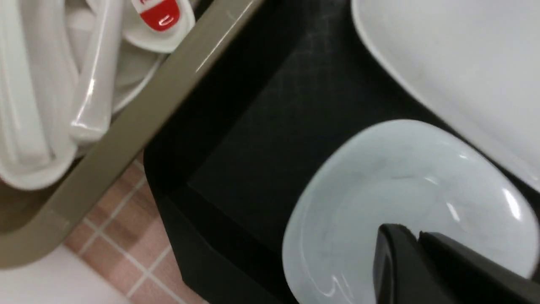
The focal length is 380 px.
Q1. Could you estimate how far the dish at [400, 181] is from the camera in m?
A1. Depth: 0.233 m.

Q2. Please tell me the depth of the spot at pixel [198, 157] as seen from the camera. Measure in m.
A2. It's 0.235 m away.

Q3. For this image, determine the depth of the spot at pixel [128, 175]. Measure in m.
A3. About 0.233 m.

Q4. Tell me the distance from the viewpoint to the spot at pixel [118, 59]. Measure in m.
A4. 0.184 m or so.

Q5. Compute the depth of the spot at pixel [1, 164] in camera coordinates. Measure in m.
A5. It's about 0.142 m away.

